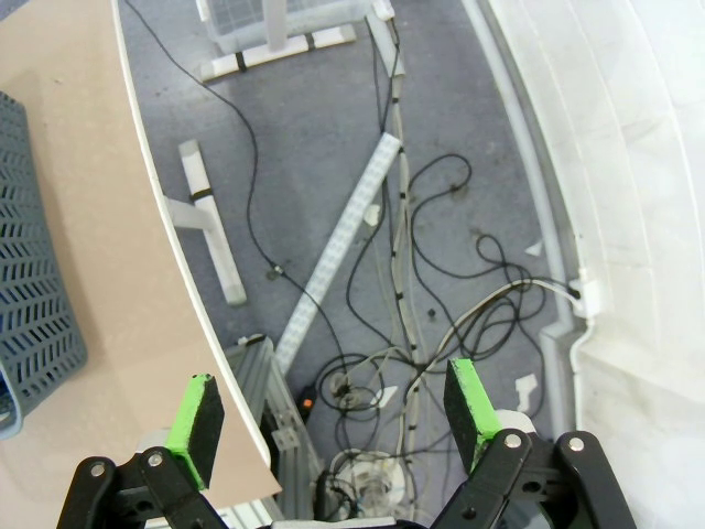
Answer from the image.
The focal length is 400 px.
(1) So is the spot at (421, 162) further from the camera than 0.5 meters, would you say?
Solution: yes
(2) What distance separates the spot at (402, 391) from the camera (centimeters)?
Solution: 127.3 centimeters
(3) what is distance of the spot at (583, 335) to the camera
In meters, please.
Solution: 1.268 meters
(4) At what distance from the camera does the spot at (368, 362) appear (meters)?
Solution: 1.248 meters
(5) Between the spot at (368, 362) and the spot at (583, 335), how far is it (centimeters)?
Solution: 78.0 centimeters
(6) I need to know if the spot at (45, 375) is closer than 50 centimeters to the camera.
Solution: yes
